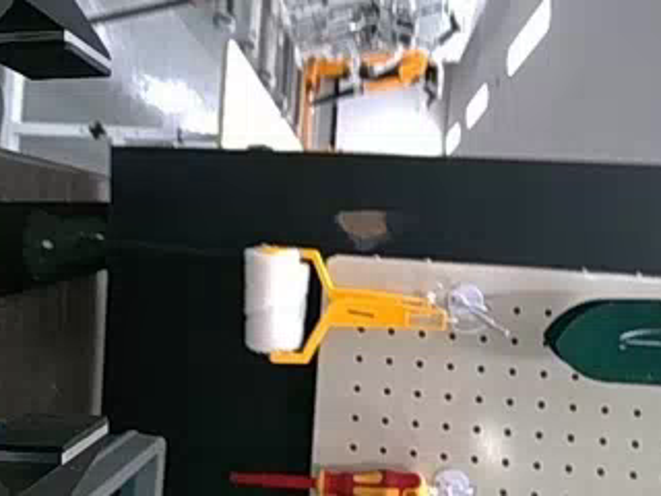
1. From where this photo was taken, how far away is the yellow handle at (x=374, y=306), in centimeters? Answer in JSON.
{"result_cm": 35.4}
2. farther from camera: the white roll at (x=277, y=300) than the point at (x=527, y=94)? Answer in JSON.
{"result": false}
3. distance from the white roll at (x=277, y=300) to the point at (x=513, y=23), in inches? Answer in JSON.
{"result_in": 169.1}
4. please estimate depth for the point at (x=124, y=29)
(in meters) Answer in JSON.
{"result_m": 1.754}
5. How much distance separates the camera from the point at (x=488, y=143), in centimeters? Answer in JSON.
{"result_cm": 397.8}
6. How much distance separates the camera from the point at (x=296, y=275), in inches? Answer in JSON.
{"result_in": 14.0}
